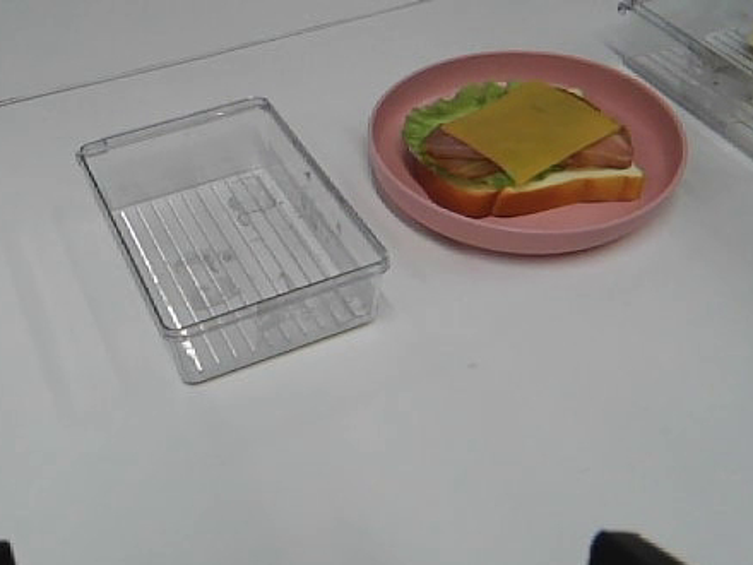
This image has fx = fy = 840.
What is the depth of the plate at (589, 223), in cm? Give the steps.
True size: about 20.4 cm
Edges: (370, 153), (685, 153)
Size in the image = 685 - 370 = 315 px
Distance from the camera = focal length * true size / size in the image = 840 * 20.4 / 315 = 54.4 cm
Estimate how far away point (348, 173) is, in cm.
60.2
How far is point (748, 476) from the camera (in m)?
0.424
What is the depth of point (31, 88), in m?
0.693
